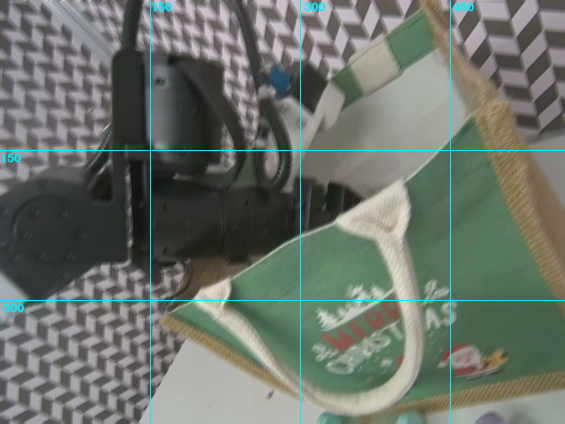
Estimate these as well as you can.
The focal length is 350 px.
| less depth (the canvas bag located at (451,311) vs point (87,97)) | canvas bag located at (451,311) |
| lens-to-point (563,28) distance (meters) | 0.39 |
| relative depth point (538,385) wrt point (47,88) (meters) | -0.38 |
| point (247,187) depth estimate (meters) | 0.27 |
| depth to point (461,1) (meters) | 0.41 |
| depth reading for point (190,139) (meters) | 0.23 |
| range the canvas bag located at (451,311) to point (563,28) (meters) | 0.33 |
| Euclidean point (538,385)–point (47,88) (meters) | 0.82 |
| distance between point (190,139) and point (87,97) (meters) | 0.61 |
